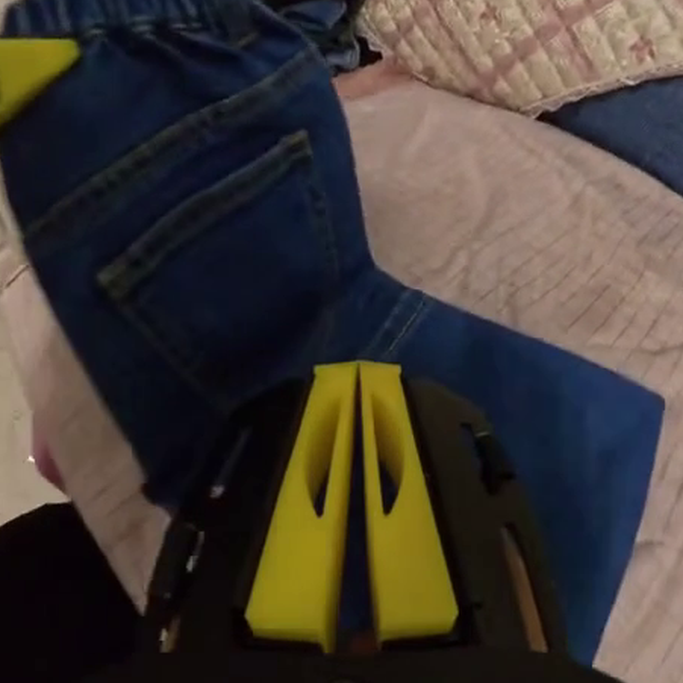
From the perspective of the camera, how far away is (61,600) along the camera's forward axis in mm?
272

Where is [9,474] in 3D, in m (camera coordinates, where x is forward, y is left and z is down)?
(1.080, 1.058, 0.390)

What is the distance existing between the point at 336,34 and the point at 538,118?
1.516 feet

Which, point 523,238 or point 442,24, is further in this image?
point 442,24

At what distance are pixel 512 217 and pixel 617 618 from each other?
482mm

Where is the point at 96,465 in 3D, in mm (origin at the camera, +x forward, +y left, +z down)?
(352, 231, 110)

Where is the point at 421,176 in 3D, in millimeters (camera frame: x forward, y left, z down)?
(603, -115, -247)

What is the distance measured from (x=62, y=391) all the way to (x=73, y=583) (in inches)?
8.02

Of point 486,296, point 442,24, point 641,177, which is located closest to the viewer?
point 486,296

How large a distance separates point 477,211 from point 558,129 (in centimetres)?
31.6

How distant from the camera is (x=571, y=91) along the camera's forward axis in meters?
0.59

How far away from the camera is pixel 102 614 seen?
282mm

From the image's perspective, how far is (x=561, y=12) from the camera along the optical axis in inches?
20.93

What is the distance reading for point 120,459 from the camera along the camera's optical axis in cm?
35.3

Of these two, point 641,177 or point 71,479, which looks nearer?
point 71,479

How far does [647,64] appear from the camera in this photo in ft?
1.53

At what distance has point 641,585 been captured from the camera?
0.24 m

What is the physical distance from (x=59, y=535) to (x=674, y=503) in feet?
1.79

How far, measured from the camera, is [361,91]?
80.8 centimetres

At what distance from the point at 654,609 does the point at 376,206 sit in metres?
0.55

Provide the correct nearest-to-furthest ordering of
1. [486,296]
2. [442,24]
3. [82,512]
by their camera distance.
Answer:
[82,512] → [486,296] → [442,24]

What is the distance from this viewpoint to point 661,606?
0.23 metres

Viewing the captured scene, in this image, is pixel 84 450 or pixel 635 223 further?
pixel 635 223
